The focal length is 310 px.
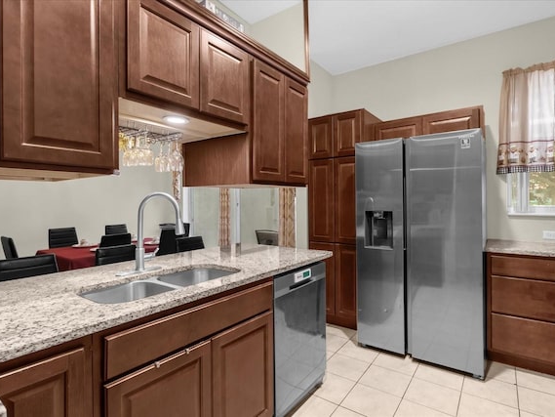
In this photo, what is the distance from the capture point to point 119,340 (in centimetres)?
106

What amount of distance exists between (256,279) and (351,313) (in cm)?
200

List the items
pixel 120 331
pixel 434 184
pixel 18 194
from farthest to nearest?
pixel 18 194 → pixel 434 184 → pixel 120 331

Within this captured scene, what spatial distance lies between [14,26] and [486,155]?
377cm

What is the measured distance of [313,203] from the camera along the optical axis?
11.6 ft

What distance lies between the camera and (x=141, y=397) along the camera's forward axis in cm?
113

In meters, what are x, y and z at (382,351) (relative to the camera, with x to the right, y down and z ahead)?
(0.95, 1.29, 2.88)

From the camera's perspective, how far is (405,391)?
227 cm

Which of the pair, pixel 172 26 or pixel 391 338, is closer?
pixel 172 26

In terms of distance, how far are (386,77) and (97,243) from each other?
4233mm

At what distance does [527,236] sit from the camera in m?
3.12

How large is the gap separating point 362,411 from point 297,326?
692 millimetres

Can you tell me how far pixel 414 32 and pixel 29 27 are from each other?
11.2 feet

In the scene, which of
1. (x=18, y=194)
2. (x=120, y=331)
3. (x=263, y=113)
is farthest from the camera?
(x=18, y=194)

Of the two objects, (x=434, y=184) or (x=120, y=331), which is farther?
(x=434, y=184)

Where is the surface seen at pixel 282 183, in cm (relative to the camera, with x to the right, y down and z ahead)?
(4, -19, 239)

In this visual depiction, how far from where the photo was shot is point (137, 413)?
1.12m

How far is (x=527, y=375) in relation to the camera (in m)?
2.50

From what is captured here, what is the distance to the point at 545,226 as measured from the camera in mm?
3050

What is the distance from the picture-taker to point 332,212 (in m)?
3.39

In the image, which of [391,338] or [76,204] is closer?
[391,338]

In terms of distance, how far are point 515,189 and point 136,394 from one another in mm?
3640

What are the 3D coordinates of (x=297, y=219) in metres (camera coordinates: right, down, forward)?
(0.25, 0.13, 3.85)
